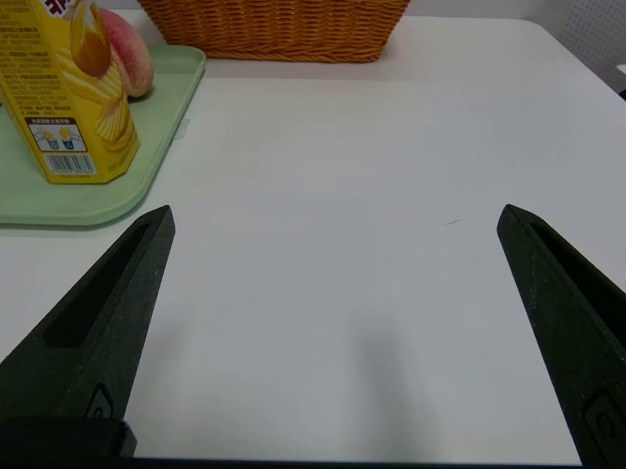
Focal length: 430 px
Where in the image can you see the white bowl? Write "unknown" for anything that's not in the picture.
unknown
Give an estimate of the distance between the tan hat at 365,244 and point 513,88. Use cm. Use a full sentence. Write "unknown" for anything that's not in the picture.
unknown
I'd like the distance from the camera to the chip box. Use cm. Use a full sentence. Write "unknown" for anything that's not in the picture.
The chip box appears at a camera distance of 23.0 cm.
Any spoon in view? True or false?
false
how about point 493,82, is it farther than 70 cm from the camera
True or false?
false
